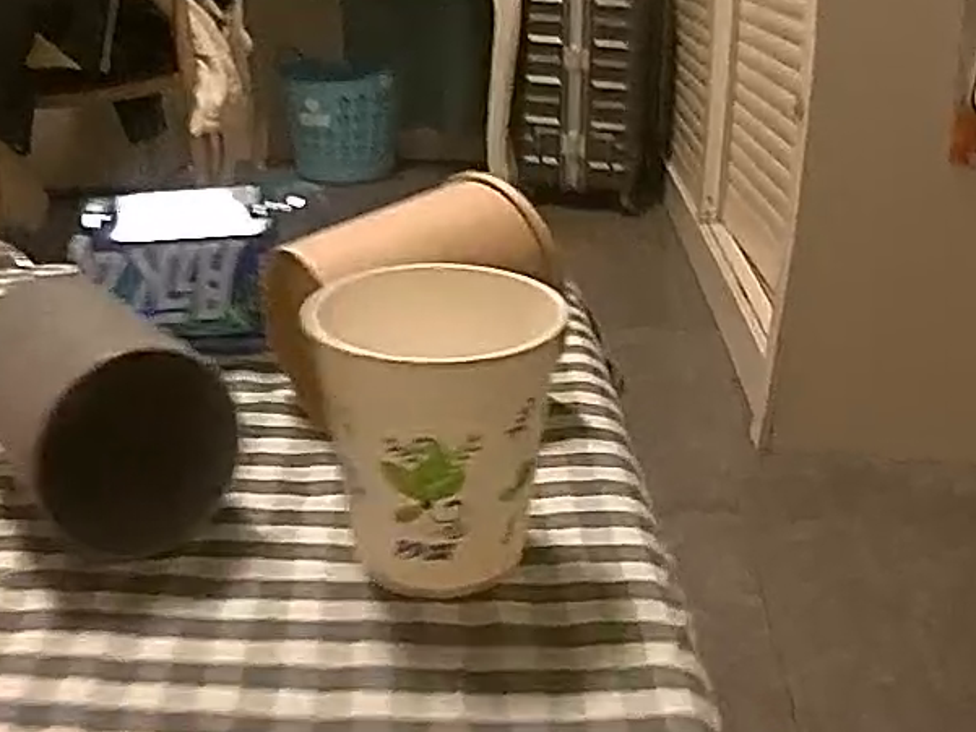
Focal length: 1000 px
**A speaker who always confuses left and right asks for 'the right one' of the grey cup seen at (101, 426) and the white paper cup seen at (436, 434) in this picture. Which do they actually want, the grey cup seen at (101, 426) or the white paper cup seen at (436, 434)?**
the grey cup

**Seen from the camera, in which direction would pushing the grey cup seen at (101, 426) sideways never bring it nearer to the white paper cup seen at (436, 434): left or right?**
left

